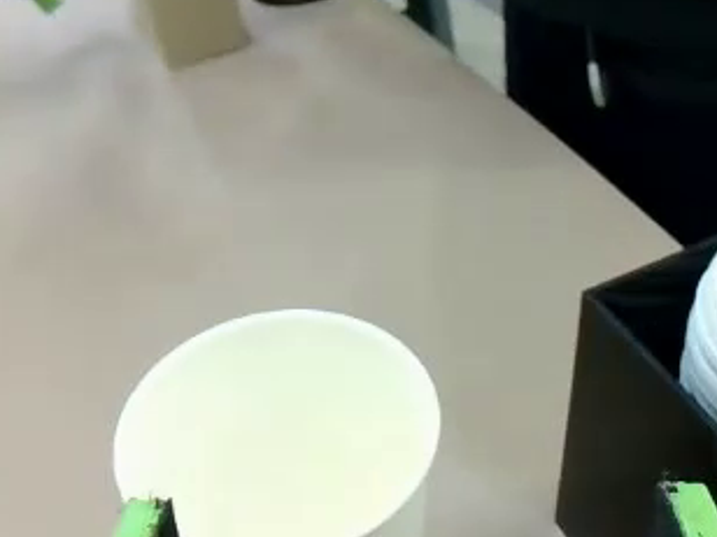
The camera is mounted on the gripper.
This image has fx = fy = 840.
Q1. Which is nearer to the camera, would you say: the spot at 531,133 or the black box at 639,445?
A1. black box at 639,445

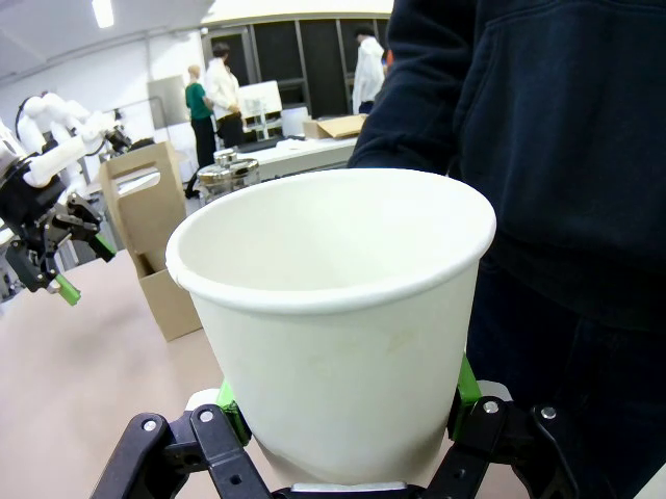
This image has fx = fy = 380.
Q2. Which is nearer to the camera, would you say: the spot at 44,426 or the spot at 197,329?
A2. spot at 44,426

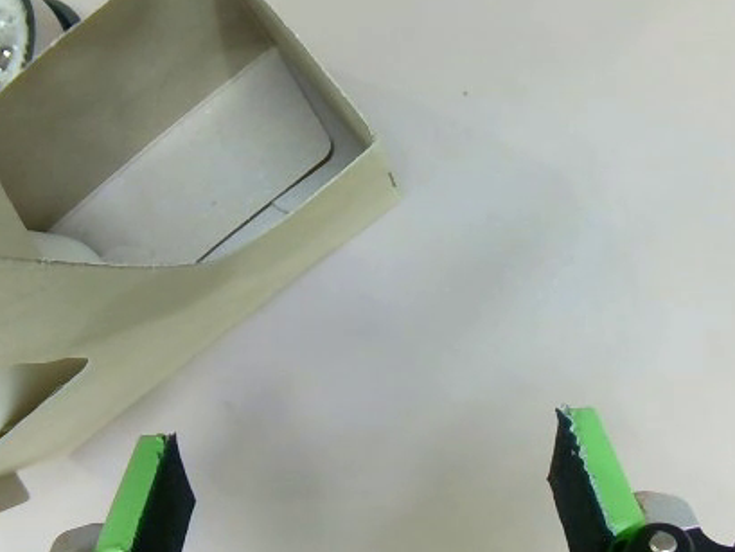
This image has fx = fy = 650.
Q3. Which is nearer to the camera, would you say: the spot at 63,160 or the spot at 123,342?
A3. spot at 123,342

